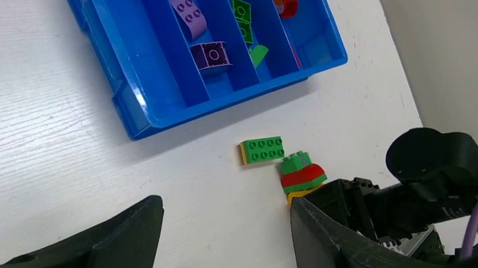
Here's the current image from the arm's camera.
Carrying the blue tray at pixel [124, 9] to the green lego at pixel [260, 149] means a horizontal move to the right in the frame.
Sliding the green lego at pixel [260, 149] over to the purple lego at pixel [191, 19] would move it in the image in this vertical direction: up.
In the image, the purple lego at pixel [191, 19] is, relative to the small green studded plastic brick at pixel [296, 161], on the left.
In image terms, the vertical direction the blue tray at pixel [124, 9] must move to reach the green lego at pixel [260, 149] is down.
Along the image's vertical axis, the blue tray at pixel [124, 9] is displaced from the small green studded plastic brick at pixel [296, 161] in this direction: up.
